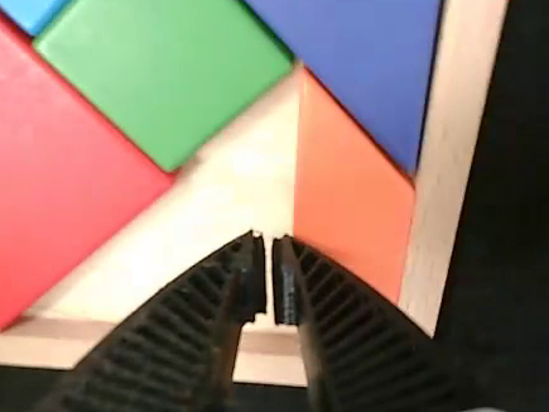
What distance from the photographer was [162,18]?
0.355 feet

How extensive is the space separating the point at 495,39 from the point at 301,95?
3.9 cm

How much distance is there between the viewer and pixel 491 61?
0.353ft

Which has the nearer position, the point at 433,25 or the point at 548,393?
the point at 433,25

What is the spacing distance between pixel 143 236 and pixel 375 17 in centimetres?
7.6

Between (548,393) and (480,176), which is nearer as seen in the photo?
(480,176)

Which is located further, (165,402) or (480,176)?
(480,176)

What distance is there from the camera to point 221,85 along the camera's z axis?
113 millimetres

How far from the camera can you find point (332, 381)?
0.090 m

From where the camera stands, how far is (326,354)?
95 millimetres

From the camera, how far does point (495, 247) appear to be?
13.4 centimetres

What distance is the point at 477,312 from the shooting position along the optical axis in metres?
0.144

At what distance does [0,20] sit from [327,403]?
93mm

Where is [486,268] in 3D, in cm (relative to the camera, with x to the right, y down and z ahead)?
(5.1, 1.5, 13.8)

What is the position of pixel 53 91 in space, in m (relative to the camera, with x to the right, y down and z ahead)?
(-0.045, -0.023, 0.119)

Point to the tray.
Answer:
(485,71)

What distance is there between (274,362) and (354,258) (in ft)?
0.133

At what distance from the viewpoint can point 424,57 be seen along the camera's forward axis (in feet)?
0.353
